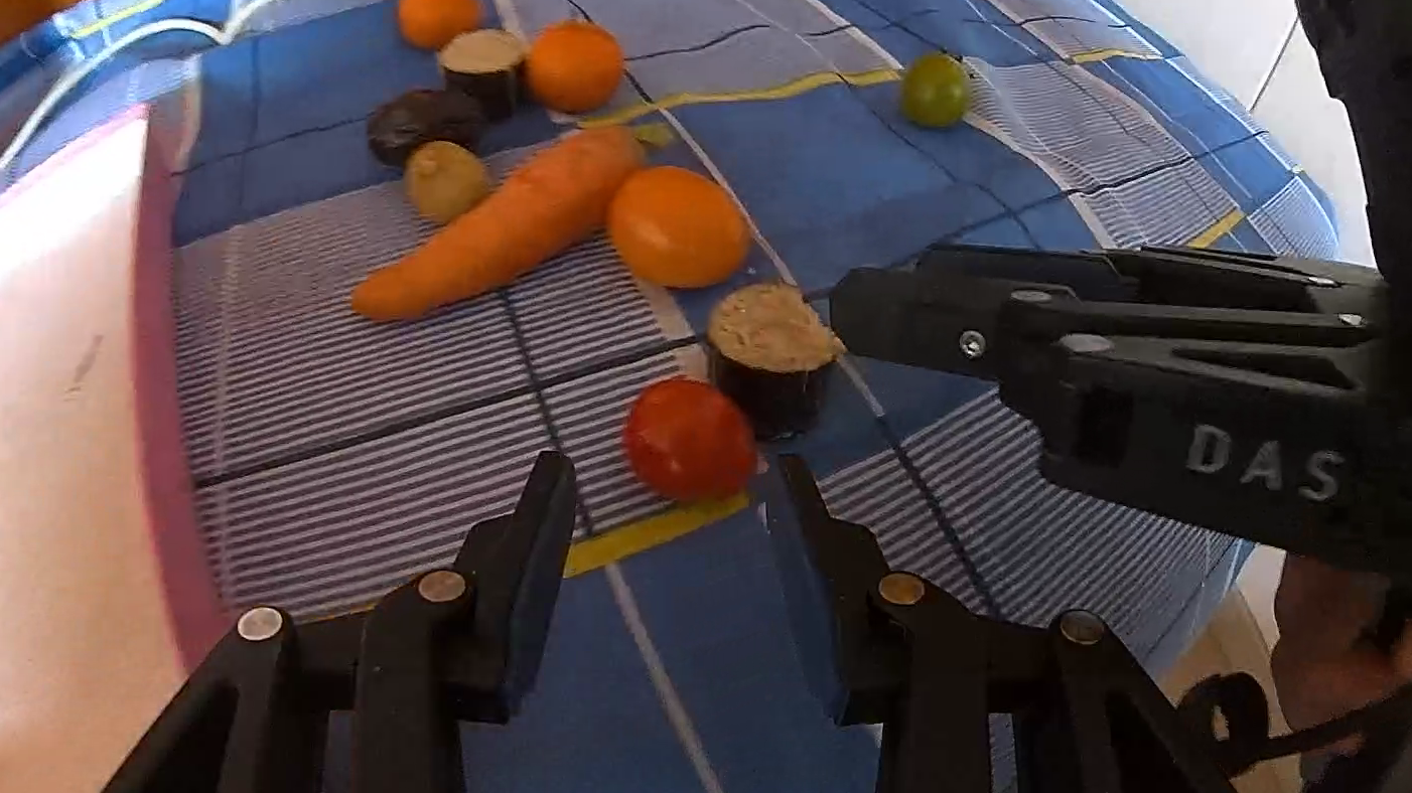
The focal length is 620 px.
Input: Which of these is closer to the viewer: the green tomato located at (x=938, y=91) or the carrot?
Output: the carrot
Input: Estimate depth: the large orange. Answer in cm. Round it.
Output: 16 centimeters
Input: How wide is the red tomato located at (x=689, y=438) from the gripper's point of view? Answer in cm. Round it.
Output: 3 centimeters
Input: Camera distance of the blue checked cloth? Answer in cm. Round it.
Output: 22 centimeters
